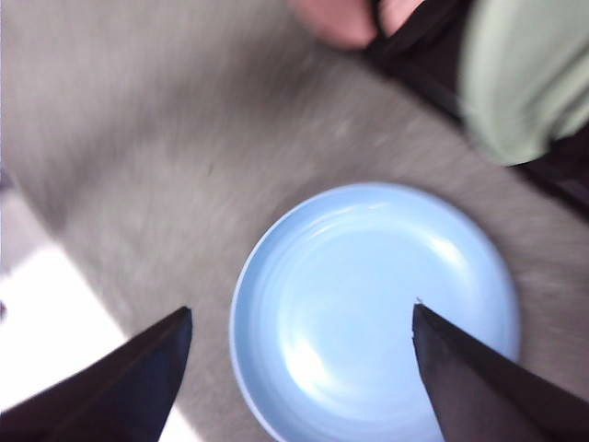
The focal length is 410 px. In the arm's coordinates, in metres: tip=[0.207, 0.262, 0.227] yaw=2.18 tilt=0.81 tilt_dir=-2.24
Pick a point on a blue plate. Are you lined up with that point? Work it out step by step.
Blue plate: pixel (332, 281)
Where the gripper would land if lowered straight down: (378, 364)
Offset right in the image ≈ -0.031 m
Offset up in the image ≈ 0.061 m
Image right, in the arm's axes = (cos(yaw), sin(yaw)) = (cos(2.18), sin(2.18)) = (-0.572, 0.820)
Image up, in the arm's axes = (-sin(yaw), cos(yaw)) = (-0.820, -0.572)
Move = offset right · image right + offset up · image up = -0.031 · (-0.572, 0.820) + 0.061 · (-0.820, -0.572) = (-0.032, -0.060) m
New position = tip + move = (0.207, 0.262) + (-0.032, -0.060) = (0.175, 0.202) m
Distance to move = √((-0.032)² + (-0.060)²) = 0.068 m
Lined up (within 0.02 m)? 0.068 ≥ 0.02, so no
